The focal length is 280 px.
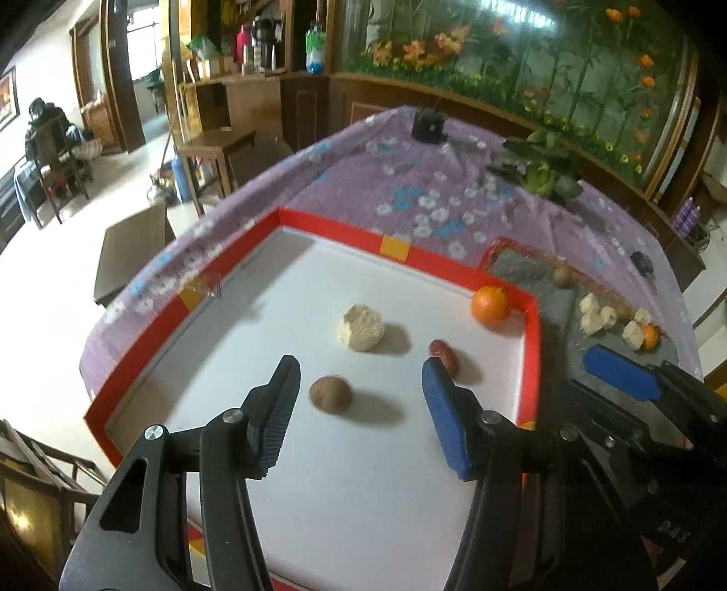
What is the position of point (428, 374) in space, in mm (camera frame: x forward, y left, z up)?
(111, -28, -32)

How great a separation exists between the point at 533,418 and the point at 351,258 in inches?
7.83

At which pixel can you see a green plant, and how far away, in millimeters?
(541,173), 364 millimeters

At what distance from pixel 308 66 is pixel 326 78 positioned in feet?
0.410

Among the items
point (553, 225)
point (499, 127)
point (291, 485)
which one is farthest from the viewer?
point (499, 127)

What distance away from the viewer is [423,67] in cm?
96.1

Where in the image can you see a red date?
(443, 355)

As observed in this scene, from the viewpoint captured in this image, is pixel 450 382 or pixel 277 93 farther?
pixel 277 93

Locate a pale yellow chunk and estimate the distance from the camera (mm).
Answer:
[361,328], 185 mm

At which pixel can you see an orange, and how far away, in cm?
(491, 306), 19.8 cm

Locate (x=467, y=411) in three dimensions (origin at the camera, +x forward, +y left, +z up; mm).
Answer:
(80, -34, -37)

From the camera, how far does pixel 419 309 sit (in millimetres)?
222

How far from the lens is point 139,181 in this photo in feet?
5.607

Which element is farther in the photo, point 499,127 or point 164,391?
point 499,127

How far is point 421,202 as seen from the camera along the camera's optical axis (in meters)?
0.336

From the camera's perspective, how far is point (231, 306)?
0.209m

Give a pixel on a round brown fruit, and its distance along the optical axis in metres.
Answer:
(331, 394), 0.148 metres

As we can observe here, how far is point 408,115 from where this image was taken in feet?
1.825

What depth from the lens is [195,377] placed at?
0.166 metres

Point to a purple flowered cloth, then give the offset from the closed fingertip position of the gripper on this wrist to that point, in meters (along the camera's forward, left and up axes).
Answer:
(432, 191), offset (0.225, -0.099, 0.178)

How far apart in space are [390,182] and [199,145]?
49.79 inches

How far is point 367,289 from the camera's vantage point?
23.2 cm

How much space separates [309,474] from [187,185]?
1816mm
